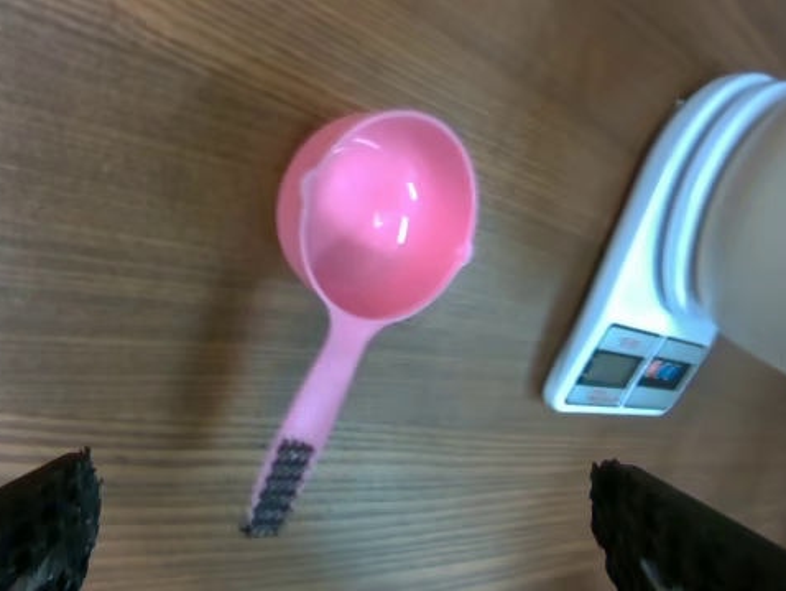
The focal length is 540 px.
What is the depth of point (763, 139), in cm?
25.4
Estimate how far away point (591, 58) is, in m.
0.253
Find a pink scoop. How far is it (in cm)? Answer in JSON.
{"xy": [377, 206], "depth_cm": 21.4}
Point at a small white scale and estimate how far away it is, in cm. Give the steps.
Location: (632, 353)
Edges: (607, 412), (758, 74)
Apparent span = sqrt((758 - 607)^2 + (412 - 74)^2) = 370 px
Physical span: about 21.1 cm
Depth = focal length * physical span / apparent span = 540 * 21.1 / 370 = 30.8 cm
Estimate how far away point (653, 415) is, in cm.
42.1
